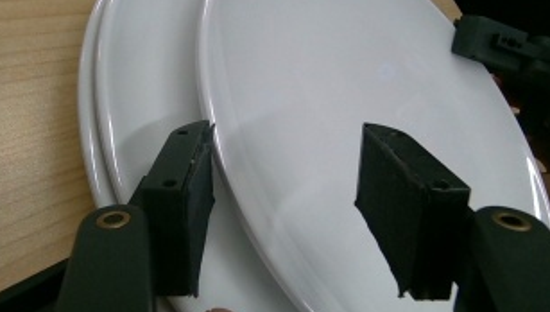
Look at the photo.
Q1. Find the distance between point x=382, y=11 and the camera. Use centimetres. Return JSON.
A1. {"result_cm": 21.3}

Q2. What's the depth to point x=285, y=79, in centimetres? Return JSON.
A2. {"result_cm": 16.2}

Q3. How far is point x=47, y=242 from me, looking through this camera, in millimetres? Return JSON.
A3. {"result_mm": 96}

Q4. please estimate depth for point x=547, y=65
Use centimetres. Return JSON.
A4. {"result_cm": 23.1}

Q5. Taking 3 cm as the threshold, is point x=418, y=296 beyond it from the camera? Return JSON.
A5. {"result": true}

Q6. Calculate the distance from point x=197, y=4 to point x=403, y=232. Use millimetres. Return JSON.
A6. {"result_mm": 105}

